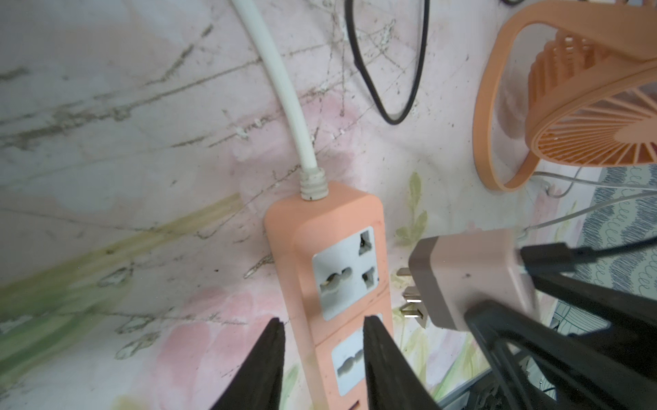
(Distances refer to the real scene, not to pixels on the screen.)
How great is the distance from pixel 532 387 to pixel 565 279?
48 millimetres

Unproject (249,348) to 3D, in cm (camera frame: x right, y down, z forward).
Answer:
(-4.0, 7.4, 12.3)

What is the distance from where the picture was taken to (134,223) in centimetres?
8.6

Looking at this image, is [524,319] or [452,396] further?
[452,396]

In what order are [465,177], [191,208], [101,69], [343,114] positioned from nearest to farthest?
[101,69], [191,208], [343,114], [465,177]

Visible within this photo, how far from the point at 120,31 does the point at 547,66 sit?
0.253 meters

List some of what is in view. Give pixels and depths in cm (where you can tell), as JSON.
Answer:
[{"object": "end socket", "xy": [345, 273], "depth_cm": 11.0}, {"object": "prongs", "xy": [413, 298]}]

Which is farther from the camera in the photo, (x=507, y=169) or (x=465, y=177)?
(x=507, y=169)

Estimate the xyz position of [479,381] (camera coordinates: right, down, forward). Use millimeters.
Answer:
(219, 240, 324)

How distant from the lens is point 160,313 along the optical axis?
0.097 meters

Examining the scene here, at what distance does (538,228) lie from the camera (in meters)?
0.309

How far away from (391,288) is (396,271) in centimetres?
1.4

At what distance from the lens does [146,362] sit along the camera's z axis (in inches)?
3.85

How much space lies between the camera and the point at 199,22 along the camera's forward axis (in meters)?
0.084

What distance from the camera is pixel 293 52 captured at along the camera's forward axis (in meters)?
0.103

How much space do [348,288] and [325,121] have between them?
7.8 cm

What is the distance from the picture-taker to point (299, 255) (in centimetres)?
9.0

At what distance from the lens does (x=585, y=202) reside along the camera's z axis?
43.6 centimetres
